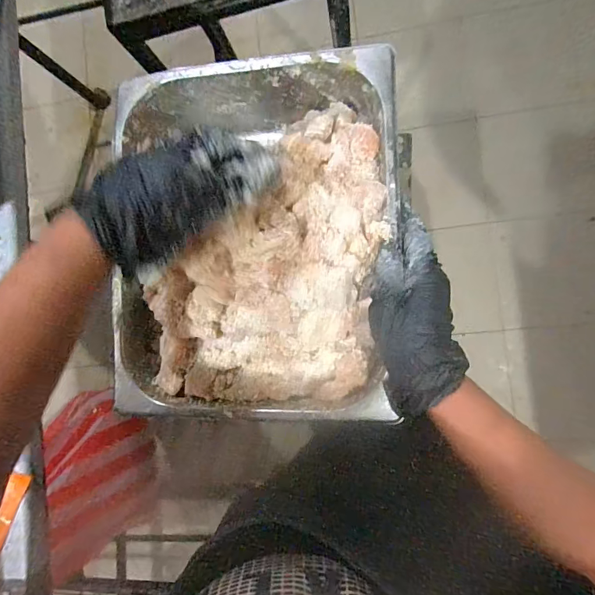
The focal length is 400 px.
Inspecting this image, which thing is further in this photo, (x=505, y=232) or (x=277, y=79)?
(x=505, y=232)

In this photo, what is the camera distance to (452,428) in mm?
283

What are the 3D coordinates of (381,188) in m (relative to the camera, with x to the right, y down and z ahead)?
(0.069, -0.089, 0.332)

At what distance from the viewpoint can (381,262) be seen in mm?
323

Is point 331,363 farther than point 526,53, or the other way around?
point 526,53

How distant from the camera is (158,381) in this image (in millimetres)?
383

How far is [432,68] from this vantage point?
1.116 metres

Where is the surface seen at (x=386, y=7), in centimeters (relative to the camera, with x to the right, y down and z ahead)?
(24.1, -78.5, 109.4)

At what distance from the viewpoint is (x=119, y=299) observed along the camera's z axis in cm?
37.4

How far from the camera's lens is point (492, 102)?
1.129 m

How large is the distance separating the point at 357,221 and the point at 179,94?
0.722 ft

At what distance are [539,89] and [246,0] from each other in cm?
95.1

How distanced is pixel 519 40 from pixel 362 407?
1.186 metres

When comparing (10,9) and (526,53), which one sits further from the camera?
(526,53)

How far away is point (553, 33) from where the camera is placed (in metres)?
1.039

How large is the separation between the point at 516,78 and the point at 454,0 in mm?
261

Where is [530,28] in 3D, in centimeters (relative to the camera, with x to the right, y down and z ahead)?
(60.7, -70.1, 105.2)

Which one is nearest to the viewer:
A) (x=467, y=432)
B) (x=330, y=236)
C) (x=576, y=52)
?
(x=467, y=432)

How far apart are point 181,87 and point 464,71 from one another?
101.6 centimetres

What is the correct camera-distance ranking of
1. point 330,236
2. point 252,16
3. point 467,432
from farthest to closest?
point 252,16, point 330,236, point 467,432

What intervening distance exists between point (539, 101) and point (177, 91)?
110.5 cm

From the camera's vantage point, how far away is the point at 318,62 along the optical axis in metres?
0.354

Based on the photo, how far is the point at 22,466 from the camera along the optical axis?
0.333m
